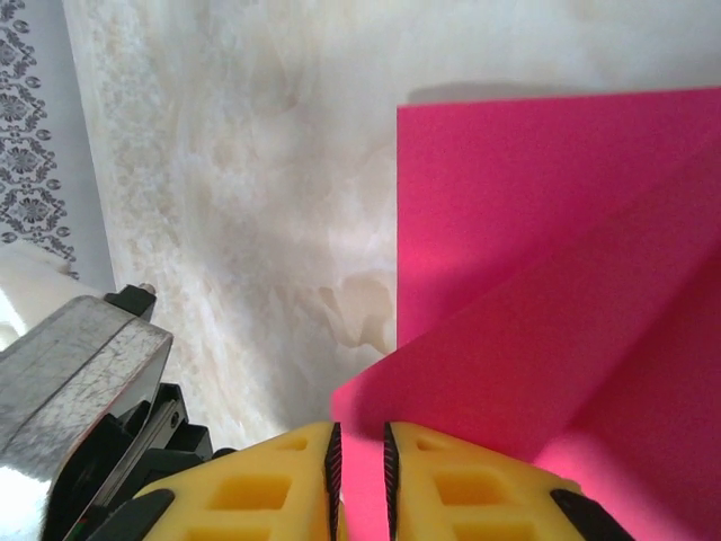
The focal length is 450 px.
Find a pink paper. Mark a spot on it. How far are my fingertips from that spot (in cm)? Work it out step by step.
Where the fingertips would meet: at (363, 442), depth ≈ 9.3 cm
Pink paper: at (507, 183), depth ≈ 8.7 cm
Ahead = object depth - fingertip depth = 8.7 - 9.3 = -0.6 cm
Right of the fingertips ≈ 2.8 cm
Down from the fingertips ≈ -5.3 cm
Total distance = √(ahead² + right² + down²) = √((-0.6)² + 2.8² + (-5.3)²) = 6.0 cm
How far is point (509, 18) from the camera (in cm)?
8.7
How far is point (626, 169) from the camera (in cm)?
7.0
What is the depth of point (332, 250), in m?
0.152
